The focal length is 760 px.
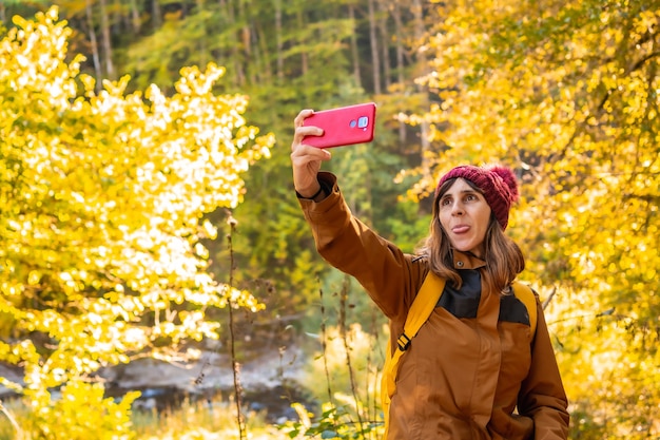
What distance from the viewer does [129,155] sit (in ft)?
17.2

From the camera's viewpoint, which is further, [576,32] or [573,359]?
[573,359]

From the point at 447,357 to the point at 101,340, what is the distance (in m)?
4.16

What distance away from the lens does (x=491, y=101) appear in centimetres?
645

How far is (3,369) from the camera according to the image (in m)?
14.9

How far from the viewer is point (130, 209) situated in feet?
17.5

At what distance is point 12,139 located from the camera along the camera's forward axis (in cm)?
462

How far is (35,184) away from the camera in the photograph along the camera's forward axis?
4.78m

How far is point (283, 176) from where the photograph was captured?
20.2 meters

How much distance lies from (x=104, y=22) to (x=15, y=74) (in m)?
16.7

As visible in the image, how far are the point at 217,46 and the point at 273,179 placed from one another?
151 inches

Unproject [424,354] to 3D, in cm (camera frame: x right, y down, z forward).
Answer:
(21, 29, 165)

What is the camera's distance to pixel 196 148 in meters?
5.86

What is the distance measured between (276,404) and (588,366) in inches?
327

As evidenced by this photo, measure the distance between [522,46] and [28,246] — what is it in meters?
3.37

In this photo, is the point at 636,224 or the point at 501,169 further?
the point at 636,224

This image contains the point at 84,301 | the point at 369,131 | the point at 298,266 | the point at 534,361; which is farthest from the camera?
the point at 298,266

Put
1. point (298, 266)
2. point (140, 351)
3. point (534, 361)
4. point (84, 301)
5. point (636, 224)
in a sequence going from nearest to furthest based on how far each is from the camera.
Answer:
point (534, 361) < point (636, 224) < point (84, 301) < point (140, 351) < point (298, 266)

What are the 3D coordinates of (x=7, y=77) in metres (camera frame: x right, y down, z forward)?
(-2.09, -0.92, 4.89)

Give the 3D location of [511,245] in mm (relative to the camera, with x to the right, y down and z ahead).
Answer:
(444, 62, 1846)

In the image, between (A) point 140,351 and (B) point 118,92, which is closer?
(B) point 118,92

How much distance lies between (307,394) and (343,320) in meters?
11.3

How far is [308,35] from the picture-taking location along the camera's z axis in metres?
20.5
